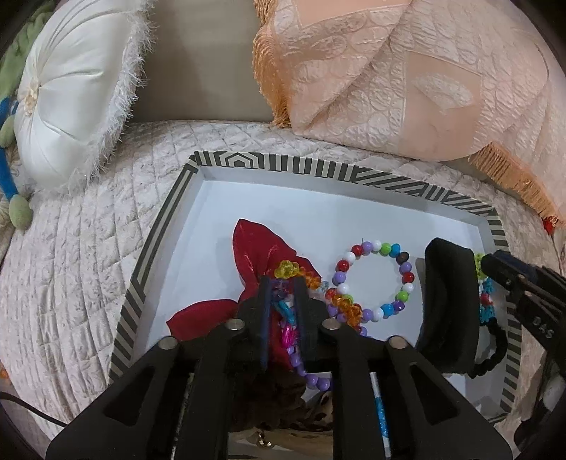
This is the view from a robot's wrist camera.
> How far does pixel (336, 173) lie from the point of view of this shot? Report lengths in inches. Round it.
Depth: 7 in.
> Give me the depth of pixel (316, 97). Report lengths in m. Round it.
Depth: 0.21 m.
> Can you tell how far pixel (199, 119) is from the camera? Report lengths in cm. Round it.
About 31 cm from the camera.
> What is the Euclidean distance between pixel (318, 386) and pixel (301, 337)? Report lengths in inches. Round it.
The distance is about 3 in.
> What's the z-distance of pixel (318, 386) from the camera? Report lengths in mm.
Close to 115 mm.
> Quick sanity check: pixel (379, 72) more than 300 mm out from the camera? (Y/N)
N
